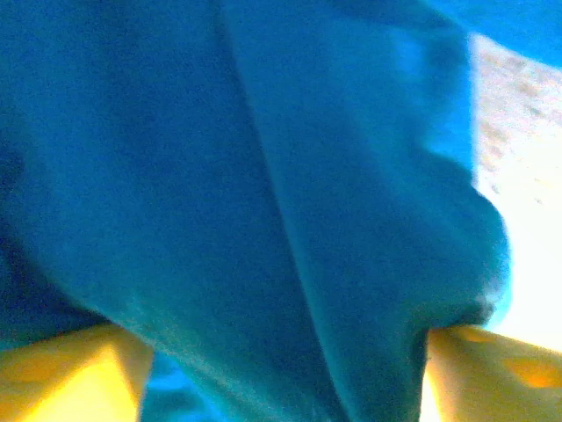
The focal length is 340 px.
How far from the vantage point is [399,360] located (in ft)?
0.266

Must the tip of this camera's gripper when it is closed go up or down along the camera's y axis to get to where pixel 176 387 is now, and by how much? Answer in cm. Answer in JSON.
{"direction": "down", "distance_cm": 1.8}

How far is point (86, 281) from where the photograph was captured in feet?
0.245

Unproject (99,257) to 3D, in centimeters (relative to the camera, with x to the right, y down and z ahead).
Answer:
(-3.9, 1.0, 7.3)

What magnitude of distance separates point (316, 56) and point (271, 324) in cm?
5.8

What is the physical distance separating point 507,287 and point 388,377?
38 millimetres

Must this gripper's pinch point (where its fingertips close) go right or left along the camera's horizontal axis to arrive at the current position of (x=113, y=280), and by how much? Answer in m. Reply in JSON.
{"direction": "left", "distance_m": 0.038}

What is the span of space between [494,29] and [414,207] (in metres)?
0.039

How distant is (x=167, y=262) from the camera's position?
74mm

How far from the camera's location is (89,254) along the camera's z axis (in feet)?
0.240

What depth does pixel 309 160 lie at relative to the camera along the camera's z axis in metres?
0.071

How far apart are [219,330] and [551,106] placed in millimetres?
89

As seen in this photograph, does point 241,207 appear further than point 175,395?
No

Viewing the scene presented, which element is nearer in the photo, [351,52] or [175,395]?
[351,52]

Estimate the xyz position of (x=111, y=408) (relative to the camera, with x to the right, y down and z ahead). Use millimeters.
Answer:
(-38, 44, 75)

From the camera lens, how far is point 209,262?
2.96 inches

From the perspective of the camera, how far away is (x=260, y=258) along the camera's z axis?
76 mm

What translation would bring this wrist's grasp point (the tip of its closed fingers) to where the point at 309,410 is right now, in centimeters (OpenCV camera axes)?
(0.6, 1.7, -0.6)

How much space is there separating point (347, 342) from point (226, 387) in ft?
0.111

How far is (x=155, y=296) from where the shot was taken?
2.98 inches

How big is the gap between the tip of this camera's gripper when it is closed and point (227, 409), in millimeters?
27

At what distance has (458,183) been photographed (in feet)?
0.251

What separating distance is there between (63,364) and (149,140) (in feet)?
0.160

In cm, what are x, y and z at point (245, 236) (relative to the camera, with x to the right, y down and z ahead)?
(-0.8, 0.6, 7.5)
